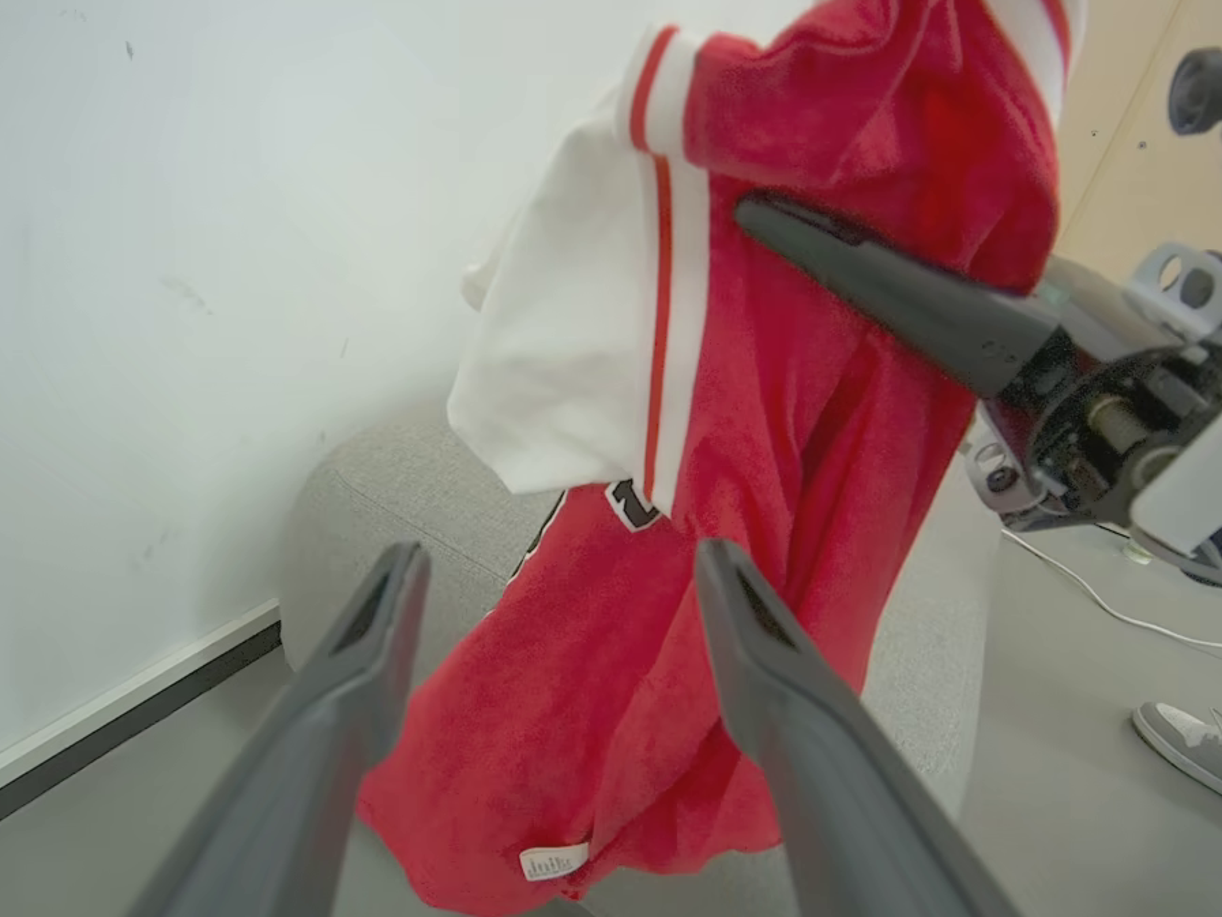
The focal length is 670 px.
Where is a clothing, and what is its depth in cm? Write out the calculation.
Location: (676, 374)
Endpoints: (479, 326), (921, 517)
Size in pixels = √((921 - 479)² + (517 - 326)²) = 482 px
Actual size ≈ 14.2 cm
Depth = focal length · actual size / size in pixels = 670 · 14.2 / 482 = 19.7 cm
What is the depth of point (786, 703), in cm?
7.6
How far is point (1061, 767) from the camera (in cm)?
88.7
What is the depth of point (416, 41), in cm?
60.9
